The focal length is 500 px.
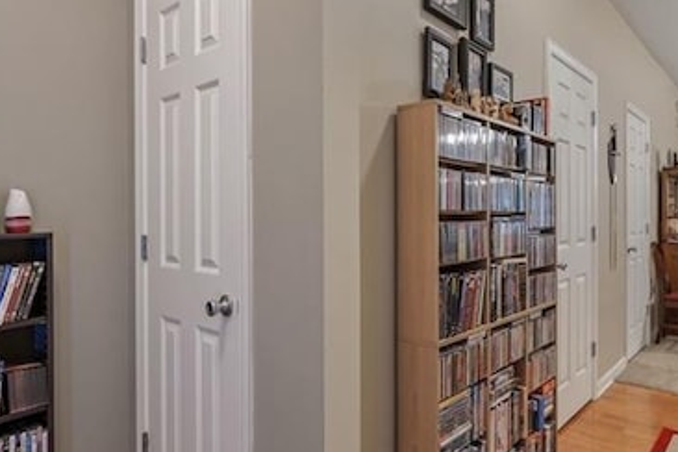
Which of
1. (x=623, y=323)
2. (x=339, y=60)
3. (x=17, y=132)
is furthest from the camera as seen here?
(x=623, y=323)

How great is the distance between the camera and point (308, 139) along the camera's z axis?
1319 millimetres

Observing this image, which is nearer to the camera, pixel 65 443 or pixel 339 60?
pixel 339 60

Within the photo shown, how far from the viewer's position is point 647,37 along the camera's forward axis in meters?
4.28

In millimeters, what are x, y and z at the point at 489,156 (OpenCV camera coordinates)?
(531, -243, 1699)

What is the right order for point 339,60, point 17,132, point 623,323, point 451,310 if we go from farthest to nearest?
1. point 623,323
2. point 17,132
3. point 451,310
4. point 339,60

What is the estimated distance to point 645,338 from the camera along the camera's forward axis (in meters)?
4.35

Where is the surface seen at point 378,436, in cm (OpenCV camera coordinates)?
(13, 65, 159)

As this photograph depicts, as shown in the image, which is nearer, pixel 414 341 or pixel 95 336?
pixel 414 341

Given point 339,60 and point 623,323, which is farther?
point 623,323

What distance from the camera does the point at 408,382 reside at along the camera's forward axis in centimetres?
157

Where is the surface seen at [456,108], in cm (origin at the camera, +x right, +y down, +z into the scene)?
(37, -37, 154)

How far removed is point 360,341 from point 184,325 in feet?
2.26

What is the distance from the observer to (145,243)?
2.02 meters

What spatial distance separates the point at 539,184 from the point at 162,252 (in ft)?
4.96

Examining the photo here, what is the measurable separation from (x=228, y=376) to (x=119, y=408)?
0.76m

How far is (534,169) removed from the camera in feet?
6.58

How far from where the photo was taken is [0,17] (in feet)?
5.98

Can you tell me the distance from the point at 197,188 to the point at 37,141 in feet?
2.05

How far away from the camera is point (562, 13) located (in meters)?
2.80

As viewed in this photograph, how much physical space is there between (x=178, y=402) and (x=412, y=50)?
58.3 inches

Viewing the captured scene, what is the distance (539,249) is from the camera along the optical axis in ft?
6.64

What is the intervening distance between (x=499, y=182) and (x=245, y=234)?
0.89 m
